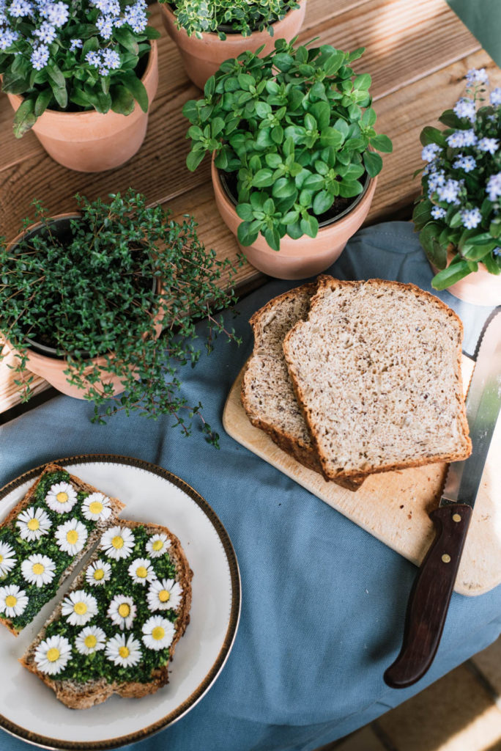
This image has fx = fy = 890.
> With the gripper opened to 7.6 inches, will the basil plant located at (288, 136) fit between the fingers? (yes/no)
yes
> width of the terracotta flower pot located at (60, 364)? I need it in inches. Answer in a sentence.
I'd say 4.2 inches.
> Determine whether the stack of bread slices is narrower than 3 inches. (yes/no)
no
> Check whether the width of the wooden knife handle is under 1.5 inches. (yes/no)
yes
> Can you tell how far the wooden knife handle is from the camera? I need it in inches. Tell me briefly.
Around 21.9 inches.
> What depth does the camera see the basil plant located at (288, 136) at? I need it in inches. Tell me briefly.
About 19.6 inches.
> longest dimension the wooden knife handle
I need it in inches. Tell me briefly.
Looks like 4.8 inches.
